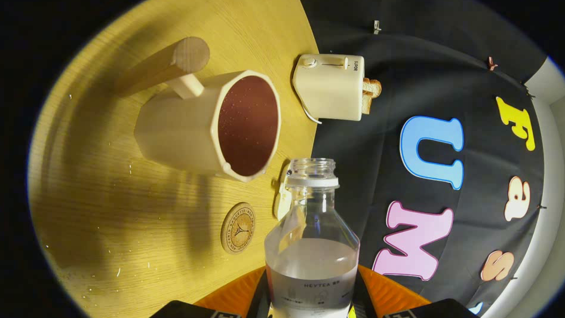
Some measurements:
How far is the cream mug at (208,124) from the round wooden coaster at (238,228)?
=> Roughly 20.5 cm in a straight line.
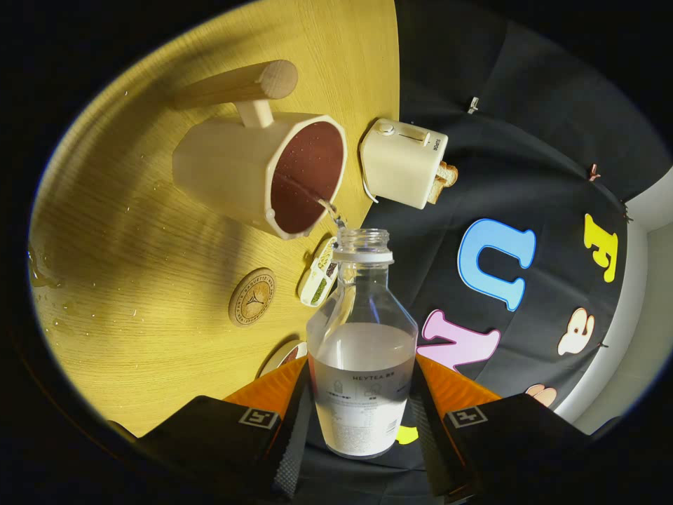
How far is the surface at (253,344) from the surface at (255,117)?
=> Roughly 31.6 cm in a straight line.
